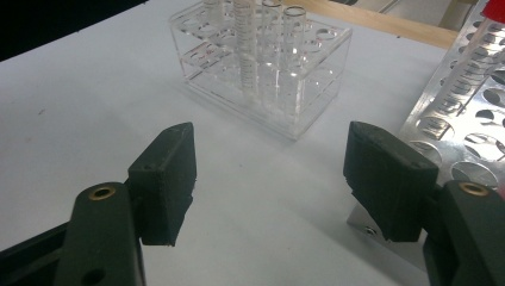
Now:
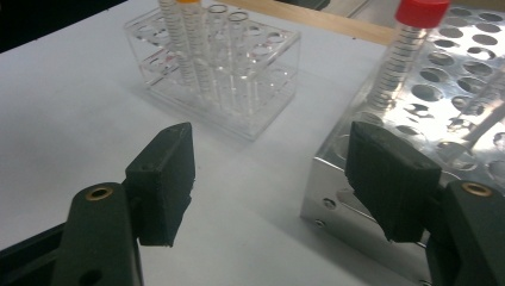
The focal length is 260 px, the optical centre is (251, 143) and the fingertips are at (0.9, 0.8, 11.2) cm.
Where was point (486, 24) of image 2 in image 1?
out of view
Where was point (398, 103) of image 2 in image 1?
[470, 108]
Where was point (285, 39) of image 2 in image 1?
[336, 36]
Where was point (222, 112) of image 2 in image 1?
[263, 110]
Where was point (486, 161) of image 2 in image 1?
out of view
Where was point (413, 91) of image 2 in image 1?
[484, 95]
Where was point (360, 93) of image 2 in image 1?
[423, 96]
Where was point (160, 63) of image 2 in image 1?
[200, 57]
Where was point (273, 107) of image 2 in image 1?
[316, 107]
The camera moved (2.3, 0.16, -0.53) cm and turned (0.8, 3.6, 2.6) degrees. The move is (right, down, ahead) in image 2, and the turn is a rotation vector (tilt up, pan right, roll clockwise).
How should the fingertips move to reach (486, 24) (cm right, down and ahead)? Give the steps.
In image 1: out of view, so can't triangulate
Depth ≈ 22.2 cm
Right of the camera ≈ 20.2 cm
Down from the camera ≈ -10.3 cm
Offset = (right, down, depth) - fingertips = (20.2, -10.3, 22.2) - (0.9, 0.8, 11.2) = (19.3, -11.1, 11.0) cm
If I closed now, would that point be between the fingertips? no
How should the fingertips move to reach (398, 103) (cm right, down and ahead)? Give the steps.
In image 1: (470, 108)
Lens distortion: small
With the camera's turn undone = (470, 108) rotated by (-0.8, -3.6, -2.6) degrees = (441, 104)
Disparity in x = 441 - 398 = 43 px
Pixels from centre = 441 - 251 = 190 px
Depth = (focal length * move right - pixels from centre * move ahead) / disparity = (260 * 2.3 - 190 * (-0.53)) / 43 = (598 - (-100.7)) / 43 = 698.7 / 43 = 16.2 cm
Right of the camera = (x - centre x) * depth / focal length = (398 - 251) * 16.2 / 260 = 9.2 cm
Down from the camera = (y - centre y) * depth / focal length = (103 - 143) * 16.2 / 260 = -2.5 cm
Offset = (right, down, depth) - fingertips = (9.2, -2.5, 16.2) - (0.9, 0.8, 11.2) = (8.3, -3.3, 5.0) cm
If I closed now, would that point be between the fingertips? no
